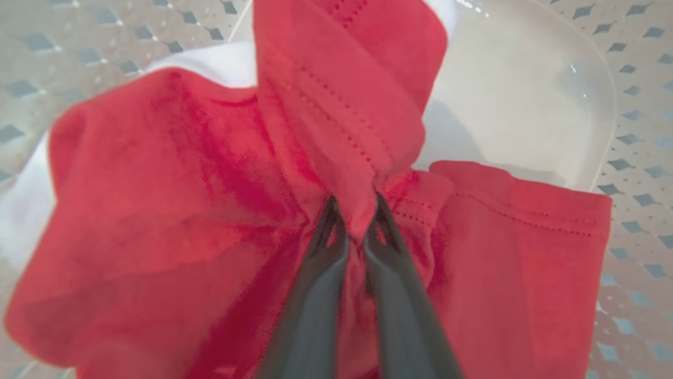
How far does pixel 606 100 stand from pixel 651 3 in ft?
0.155

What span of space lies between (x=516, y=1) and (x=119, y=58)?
0.505 ft

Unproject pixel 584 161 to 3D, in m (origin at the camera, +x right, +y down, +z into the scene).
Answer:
(0.117, -0.013, 0.147)

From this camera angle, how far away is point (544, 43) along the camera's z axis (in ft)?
0.464

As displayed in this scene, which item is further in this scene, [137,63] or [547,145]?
[547,145]

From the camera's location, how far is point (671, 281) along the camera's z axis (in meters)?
0.103

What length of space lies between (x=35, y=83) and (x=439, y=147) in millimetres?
147

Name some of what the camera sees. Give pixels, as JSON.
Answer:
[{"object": "clothing", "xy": [203, 217]}]

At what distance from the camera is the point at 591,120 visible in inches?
5.66

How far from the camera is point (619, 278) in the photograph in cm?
12.2

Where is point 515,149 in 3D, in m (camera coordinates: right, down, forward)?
(0.088, -0.019, 0.156)

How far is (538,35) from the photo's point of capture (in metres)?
0.140

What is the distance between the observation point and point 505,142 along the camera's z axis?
0.156 m

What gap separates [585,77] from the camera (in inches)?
5.51

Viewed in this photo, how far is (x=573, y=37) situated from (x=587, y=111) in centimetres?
3.5

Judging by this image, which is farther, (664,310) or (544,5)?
(544,5)

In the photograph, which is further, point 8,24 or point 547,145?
point 547,145

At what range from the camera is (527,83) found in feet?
0.490
